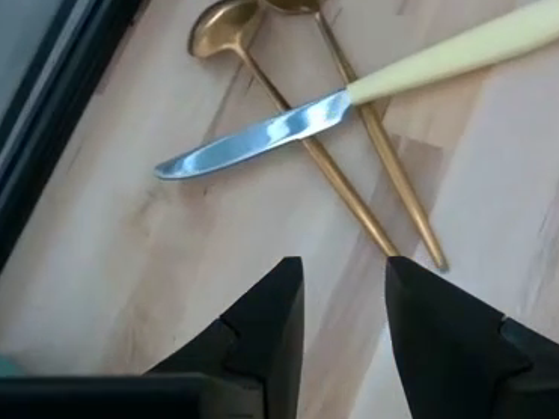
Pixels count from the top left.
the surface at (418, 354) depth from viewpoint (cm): 8
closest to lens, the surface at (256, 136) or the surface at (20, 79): surface at (256, 136)
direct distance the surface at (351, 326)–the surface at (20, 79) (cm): 181
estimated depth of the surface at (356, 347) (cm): 21
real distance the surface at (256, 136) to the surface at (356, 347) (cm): 11
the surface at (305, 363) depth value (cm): 22
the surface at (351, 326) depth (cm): 22
